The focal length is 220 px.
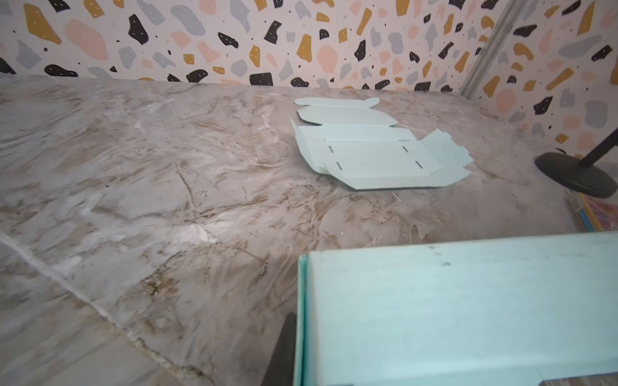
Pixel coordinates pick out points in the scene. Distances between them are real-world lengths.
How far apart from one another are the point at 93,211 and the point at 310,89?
0.482 metres

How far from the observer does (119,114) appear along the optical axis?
1.173ft

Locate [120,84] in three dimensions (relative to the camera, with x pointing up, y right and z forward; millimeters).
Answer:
(222, -366, 432)

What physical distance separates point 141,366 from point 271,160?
24.8 cm

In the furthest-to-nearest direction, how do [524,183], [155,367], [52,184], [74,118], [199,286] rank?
[524,183] → [74,118] → [52,184] → [199,286] → [155,367]

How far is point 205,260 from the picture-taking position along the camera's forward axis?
0.206m

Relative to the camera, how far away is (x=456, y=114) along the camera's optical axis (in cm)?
56.2

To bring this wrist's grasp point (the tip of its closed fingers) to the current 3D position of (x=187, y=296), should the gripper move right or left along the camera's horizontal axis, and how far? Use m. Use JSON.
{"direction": "left", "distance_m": 0.098}

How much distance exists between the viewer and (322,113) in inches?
17.61

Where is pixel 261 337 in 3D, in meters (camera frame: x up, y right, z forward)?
(-0.098, -0.034, 0.170)

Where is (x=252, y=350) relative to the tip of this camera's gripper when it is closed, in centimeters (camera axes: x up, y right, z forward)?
(-5.2, -3.8, 6.9)

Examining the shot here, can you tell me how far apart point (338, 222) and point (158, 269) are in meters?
0.186

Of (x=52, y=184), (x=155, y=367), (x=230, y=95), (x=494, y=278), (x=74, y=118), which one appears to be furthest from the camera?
(x=230, y=95)

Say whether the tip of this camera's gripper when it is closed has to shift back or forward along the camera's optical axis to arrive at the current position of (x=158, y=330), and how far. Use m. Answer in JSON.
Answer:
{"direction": "forward", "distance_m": 0.070}

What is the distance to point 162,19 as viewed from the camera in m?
0.428

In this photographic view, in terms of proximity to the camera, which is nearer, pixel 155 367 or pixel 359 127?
pixel 155 367

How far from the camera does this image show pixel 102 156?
28.5cm

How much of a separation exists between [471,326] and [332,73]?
63.2 cm

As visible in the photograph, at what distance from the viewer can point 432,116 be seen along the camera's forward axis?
0.531m

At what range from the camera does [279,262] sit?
0.214 metres

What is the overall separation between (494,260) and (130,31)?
632 mm

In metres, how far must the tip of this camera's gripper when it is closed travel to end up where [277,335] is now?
0.093

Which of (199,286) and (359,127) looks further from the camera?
(359,127)

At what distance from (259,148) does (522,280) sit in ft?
1.062

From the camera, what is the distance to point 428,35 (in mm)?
587

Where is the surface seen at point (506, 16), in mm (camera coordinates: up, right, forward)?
(480, 553, 598)
